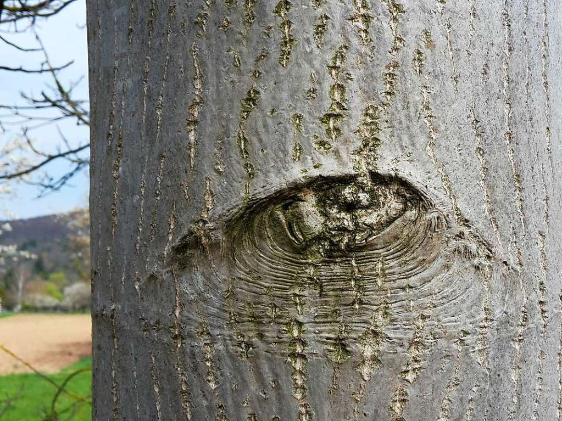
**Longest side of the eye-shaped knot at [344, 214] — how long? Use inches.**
3.3

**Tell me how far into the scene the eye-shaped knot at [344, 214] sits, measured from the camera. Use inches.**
16.4

